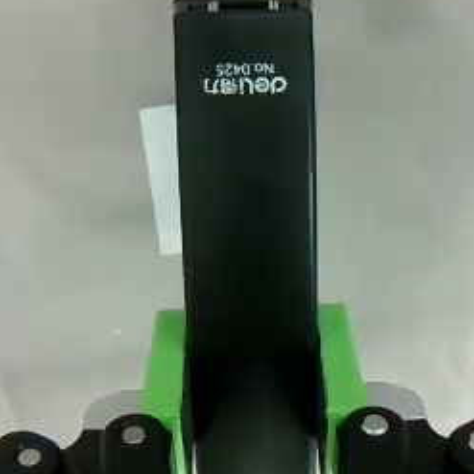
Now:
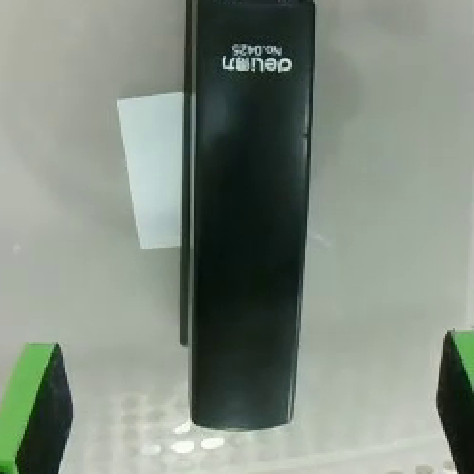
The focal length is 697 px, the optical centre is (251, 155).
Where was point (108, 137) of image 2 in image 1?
[132, 146]
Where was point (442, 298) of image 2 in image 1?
[451, 293]
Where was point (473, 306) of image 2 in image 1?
out of view
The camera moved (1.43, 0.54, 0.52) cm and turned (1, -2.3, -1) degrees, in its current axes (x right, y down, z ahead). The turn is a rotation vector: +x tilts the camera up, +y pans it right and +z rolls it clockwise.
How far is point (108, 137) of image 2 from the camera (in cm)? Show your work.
Match in image 1: (132, 146)
Lens distortion: small
Without the rotation = (132, 146) rotated by (-1, 2.3, 1) degrees = (161, 156)
Parallax in x = 161 − 108 = 53 px
Pixels from centre = 161 − 251 = -90 px
Depth = (focal length × move right − pixels from centre × move ahead) / parallax = (697 × 1.43 − (-90) × 0.52) / 53 = (996.71 − (-46.8)) / 53 = 1043.51 / 53 = 19.7 cm
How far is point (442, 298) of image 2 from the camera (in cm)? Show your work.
Match in image 1: (451, 293)
Lens distortion: too large to triangulate
Estimated depth ≈ 22.9 cm
